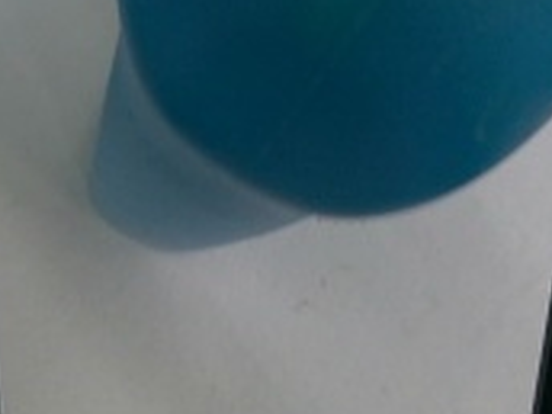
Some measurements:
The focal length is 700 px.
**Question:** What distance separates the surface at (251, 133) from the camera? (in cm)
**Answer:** Close to 6.7 cm.

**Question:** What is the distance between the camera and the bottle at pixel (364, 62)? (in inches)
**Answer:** That's 2.4 in.

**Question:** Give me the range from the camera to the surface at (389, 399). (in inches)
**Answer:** The surface at (389, 399) sits about 9.4 in away.

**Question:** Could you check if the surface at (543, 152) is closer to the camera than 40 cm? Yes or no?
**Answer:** yes

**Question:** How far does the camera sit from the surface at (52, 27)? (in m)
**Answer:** Approximately 0.215 m.

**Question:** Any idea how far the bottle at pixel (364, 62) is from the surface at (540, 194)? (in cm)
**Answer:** It's about 21.6 cm.

